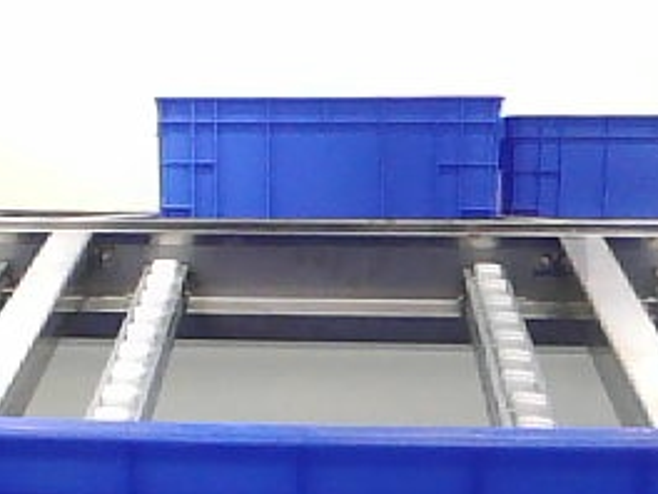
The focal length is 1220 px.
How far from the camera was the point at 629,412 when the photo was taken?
0.889 m

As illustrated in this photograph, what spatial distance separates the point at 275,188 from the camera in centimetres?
155.5

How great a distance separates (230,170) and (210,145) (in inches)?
1.58

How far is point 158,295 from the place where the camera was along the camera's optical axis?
1091 mm

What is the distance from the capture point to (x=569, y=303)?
44.87 inches

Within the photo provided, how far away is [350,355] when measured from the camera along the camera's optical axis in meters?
1.115

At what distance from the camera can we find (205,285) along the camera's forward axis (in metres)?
1.180

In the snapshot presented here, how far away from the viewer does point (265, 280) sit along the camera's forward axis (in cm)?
117.9

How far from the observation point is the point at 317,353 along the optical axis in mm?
1121

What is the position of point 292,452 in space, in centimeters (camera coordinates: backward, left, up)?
(-48.6, 1.4, -8.2)

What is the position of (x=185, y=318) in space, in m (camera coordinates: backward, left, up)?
(-1.149, 0.135, -0.067)

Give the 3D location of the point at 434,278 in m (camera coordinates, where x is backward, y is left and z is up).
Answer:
(-1.179, -0.100, -0.030)

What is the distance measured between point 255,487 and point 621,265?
0.739 m

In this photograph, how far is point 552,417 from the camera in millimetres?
879

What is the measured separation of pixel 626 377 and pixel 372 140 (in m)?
0.702
